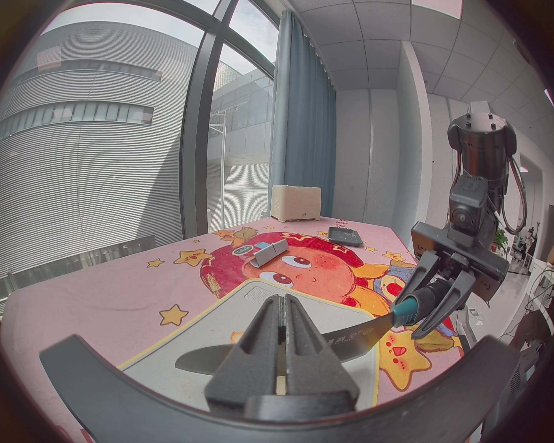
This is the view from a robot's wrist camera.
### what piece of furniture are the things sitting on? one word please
table

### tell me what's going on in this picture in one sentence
a robot arm is holding a dark-bladed knife over a pale board on a table with a pink cartoon cover, next to big windows.

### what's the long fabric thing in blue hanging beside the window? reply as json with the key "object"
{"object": "curtain"}

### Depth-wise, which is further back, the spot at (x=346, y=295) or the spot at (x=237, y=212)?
The spot at (x=237, y=212).

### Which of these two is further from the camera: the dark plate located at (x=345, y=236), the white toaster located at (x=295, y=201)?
The white toaster.

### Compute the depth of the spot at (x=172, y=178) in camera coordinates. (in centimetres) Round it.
About 61 cm.

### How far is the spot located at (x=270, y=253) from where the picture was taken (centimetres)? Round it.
About 31 cm.

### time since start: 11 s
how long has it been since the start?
11 seconds

